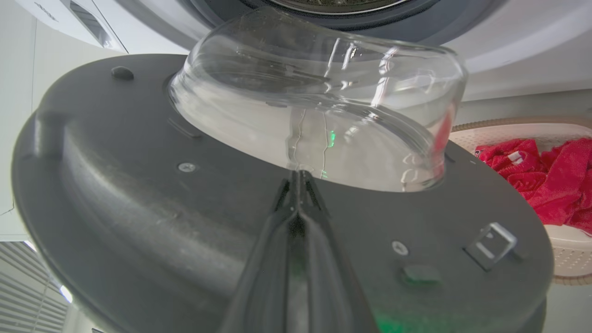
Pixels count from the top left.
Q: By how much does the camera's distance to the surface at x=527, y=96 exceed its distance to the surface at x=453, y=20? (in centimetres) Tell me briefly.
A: Roughly 14.3 centimeters.
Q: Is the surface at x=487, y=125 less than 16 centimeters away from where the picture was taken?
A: nope
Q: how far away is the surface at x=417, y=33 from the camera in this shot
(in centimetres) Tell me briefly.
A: Somewhere near 30.6 centimeters.
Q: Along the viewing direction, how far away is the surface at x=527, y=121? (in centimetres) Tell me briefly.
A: Maybe 34.4 centimeters.
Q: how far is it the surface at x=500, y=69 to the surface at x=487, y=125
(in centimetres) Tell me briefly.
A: Somewhere around 11.7 centimeters.
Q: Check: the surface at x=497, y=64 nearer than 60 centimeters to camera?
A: yep
